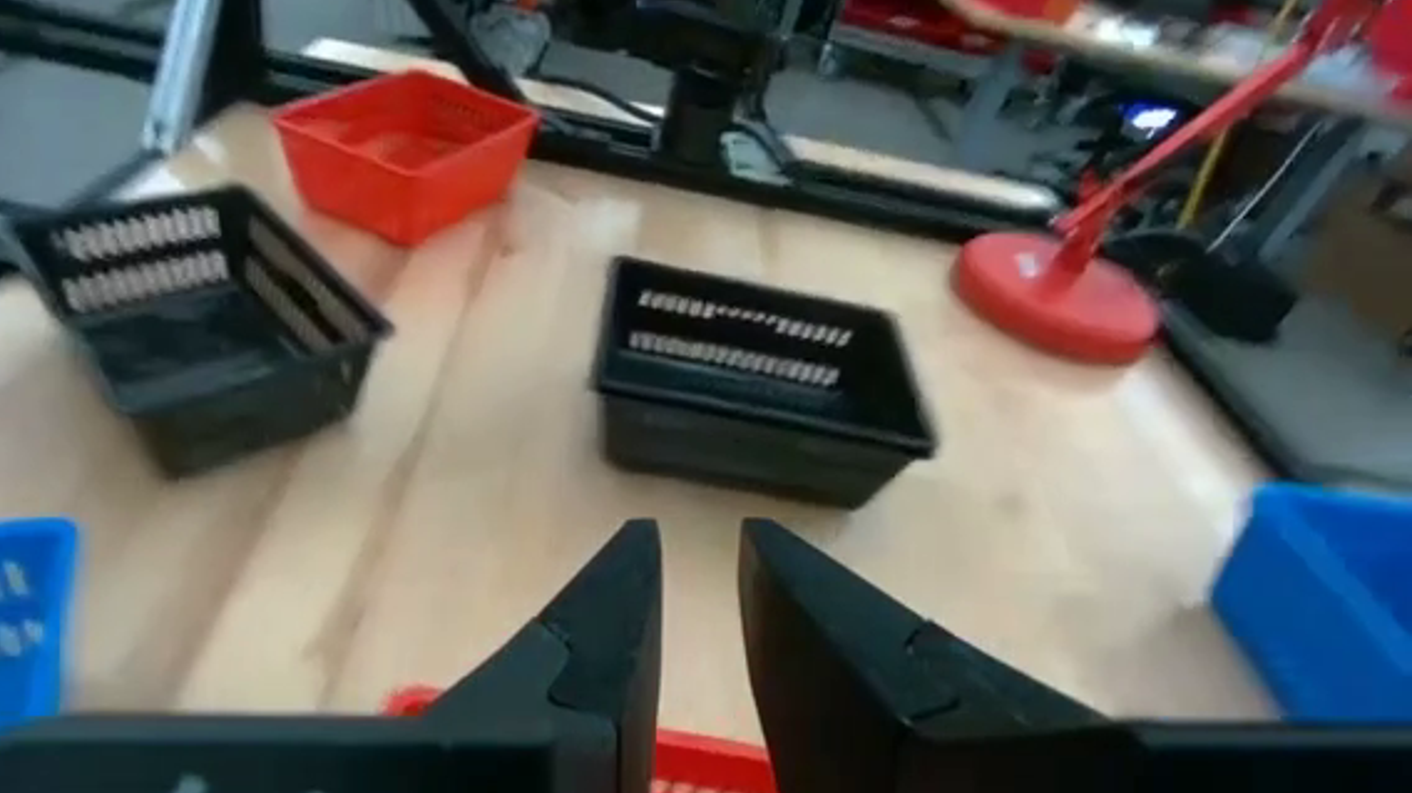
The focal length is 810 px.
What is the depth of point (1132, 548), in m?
0.411
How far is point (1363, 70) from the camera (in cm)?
214.0
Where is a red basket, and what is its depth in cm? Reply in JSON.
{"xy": [403, 113], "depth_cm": 58.0}
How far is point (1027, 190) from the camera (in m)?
0.777
